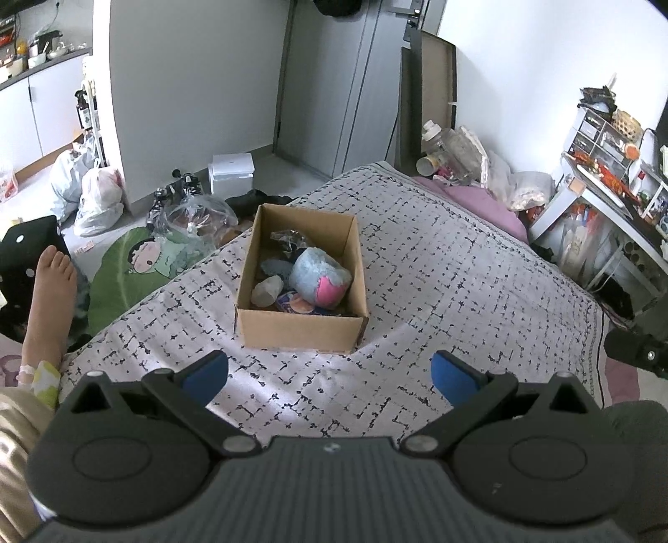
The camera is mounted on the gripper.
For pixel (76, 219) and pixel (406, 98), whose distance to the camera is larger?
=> pixel (76, 219)
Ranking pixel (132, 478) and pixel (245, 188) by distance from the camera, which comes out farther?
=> pixel (245, 188)
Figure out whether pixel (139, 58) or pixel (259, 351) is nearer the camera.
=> pixel (259, 351)
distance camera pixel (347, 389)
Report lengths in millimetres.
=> 390
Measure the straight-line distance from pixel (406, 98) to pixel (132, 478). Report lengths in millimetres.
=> 965
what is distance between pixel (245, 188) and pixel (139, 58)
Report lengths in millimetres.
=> 783
